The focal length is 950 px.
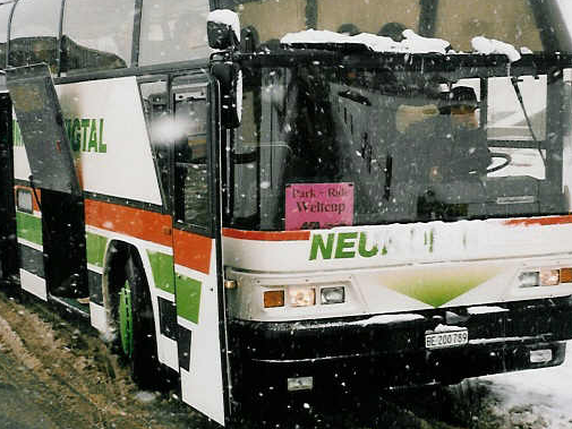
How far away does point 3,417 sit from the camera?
6.17 m

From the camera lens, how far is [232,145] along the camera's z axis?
503 centimetres

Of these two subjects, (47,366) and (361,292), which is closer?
(361,292)

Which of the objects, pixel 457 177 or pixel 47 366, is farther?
pixel 47 366

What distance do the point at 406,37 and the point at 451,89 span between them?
0.39m

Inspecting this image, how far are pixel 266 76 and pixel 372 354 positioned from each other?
63.9 inches

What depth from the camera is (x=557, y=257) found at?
5.65 meters

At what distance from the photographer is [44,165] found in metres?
8.00

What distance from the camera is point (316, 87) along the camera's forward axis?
198 inches

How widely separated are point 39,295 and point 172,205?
10.7ft

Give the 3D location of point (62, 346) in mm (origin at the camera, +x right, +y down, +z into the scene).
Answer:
(-1876, 1114, 7971)

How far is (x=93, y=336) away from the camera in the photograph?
27.3 ft

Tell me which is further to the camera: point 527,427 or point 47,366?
point 47,366

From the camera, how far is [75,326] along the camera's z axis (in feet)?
28.7

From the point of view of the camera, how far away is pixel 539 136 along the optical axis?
556 cm

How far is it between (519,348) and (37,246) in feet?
15.2

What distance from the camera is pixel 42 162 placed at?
26.3ft

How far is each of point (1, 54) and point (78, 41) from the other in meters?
2.06

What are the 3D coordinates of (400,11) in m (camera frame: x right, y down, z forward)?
(0.66, -1.16, 5.44)

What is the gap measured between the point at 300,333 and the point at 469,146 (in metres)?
1.44

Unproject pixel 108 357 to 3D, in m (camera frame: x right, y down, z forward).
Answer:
(-1.42, 1.14, 7.59)
